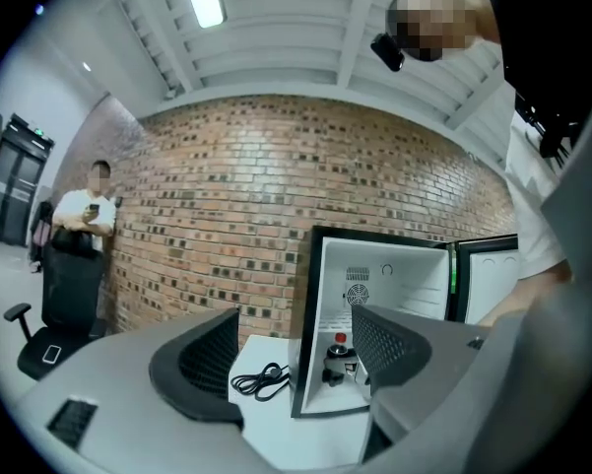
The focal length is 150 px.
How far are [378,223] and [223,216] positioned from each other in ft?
3.017

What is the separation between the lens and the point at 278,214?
81.6 cm

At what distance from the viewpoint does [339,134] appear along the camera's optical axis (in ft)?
3.039

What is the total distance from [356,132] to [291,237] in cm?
93.8

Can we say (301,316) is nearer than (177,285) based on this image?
Yes

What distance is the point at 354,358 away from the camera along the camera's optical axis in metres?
0.322

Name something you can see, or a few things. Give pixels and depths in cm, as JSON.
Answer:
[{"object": "fridge", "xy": [378, 281], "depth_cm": 50.1}, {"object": "bottle", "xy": [338, 360], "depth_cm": 32.1}]

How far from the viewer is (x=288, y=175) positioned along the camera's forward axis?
855 mm

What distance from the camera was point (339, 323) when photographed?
339 millimetres

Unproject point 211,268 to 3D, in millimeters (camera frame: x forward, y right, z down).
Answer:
(762, -473, 178)

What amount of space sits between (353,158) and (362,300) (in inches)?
34.46

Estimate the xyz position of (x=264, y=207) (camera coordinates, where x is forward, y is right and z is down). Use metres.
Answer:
(0.820, -0.178, -0.167)

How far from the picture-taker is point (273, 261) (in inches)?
30.63

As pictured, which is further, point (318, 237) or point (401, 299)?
point (401, 299)

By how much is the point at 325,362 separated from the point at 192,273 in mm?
806

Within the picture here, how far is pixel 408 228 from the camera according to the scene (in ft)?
2.724

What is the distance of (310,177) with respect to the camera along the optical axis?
85.6cm
